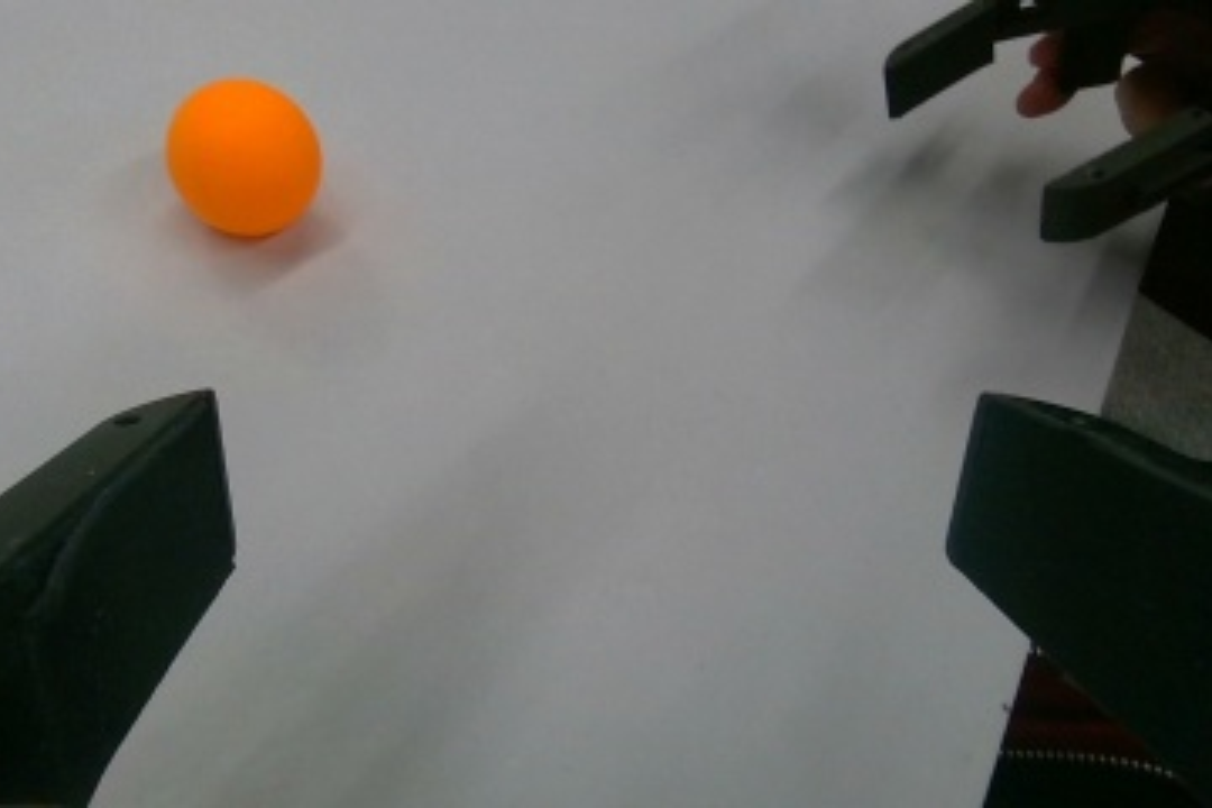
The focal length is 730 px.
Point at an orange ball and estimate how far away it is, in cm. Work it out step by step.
Pixel: (240, 143)
Endpoints: (194, 206), (294, 106)
Apparent size = √((294 − 194)² + (206 − 106)²) = 141 px
Physical size ≈ 3.7 cm
Distance from the camera = focal length × physical size ÷ apparent size = 730 × 3.7 ÷ 141 = 19.2 cm
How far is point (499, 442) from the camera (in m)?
0.192
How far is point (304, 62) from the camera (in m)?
0.255
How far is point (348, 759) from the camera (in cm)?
14.6
